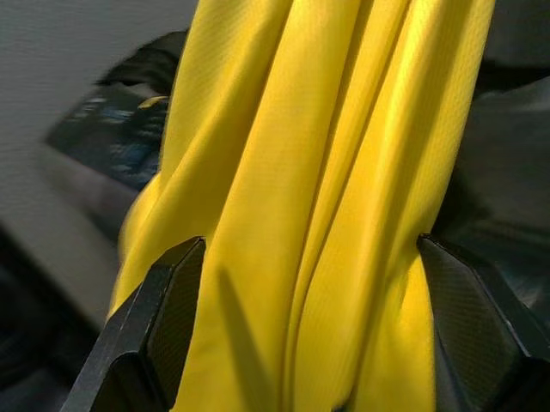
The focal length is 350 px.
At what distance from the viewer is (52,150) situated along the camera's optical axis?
33.4 centimetres

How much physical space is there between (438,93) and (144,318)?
3.84 inches

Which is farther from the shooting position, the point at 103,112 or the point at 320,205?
the point at 103,112

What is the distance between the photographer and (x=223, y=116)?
0.386ft

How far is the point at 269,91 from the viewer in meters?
0.11

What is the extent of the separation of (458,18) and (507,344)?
0.277 feet

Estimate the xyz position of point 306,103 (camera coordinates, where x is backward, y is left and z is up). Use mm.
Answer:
(-105, -10, 30)

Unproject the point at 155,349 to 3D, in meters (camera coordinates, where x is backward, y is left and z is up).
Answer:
(-0.071, 0.024, -0.031)

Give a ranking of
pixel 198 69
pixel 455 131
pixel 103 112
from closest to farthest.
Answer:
pixel 455 131, pixel 198 69, pixel 103 112

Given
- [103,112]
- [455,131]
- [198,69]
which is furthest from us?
[103,112]

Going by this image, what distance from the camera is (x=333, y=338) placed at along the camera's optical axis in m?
0.11

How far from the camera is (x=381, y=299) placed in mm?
108

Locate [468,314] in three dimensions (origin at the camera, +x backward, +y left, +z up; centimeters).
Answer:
(-8.3, -4.7, -2.7)

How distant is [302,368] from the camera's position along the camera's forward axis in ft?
0.38

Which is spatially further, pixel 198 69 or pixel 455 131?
pixel 198 69

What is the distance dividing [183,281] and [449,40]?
99 millimetres

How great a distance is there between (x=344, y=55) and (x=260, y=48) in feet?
0.10

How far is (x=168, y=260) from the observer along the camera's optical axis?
0.09m

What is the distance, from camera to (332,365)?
10.9cm

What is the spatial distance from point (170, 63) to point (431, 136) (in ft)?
1.22

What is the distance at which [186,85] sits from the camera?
12.4 cm

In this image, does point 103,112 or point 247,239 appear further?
point 103,112

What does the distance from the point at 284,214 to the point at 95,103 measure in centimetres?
29.2
